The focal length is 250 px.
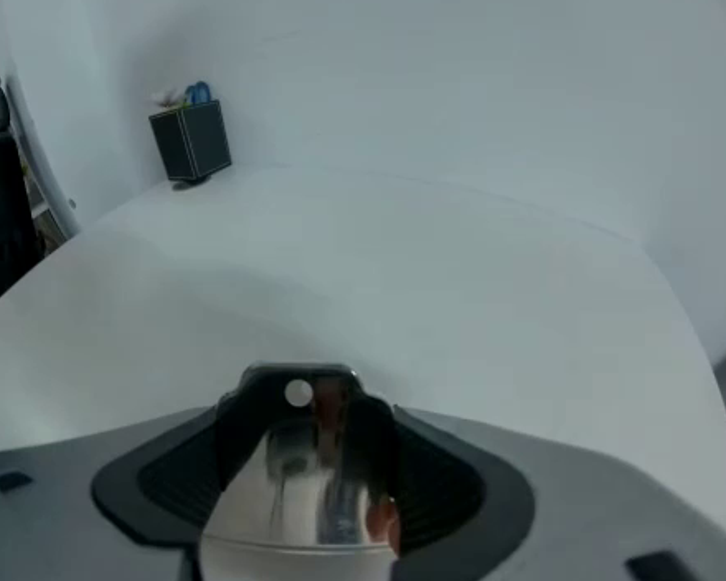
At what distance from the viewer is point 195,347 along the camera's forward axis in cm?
14.2

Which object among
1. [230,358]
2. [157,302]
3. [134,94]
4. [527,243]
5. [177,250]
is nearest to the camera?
[230,358]

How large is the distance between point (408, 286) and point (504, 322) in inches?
3.07

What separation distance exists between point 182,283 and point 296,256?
0.348 ft

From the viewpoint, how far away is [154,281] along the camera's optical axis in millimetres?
178

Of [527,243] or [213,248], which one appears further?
[527,243]

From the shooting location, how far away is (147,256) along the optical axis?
20.1 cm

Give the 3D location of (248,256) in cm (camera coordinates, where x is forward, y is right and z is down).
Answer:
(21.0, -10.4, -3.2)

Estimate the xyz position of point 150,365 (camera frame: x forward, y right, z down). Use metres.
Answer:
(0.127, -0.142, 0.054)

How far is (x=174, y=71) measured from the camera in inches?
10.59

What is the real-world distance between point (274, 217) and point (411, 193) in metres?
0.17

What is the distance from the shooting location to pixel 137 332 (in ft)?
0.46

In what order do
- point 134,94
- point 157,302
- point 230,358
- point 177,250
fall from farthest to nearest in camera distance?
1. point 134,94
2. point 177,250
3. point 157,302
4. point 230,358

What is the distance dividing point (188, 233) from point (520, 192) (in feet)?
1.39

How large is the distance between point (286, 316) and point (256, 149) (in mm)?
343

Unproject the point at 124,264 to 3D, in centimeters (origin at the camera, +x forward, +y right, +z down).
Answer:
(18.9, -25.1, -2.8)

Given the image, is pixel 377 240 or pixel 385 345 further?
pixel 377 240

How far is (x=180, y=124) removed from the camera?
0.26 metres

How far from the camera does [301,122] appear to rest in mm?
317

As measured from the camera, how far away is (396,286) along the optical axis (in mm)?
200

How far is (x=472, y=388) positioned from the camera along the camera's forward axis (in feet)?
0.48

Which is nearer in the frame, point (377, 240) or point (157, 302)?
point (157, 302)

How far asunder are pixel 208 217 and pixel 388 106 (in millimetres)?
268
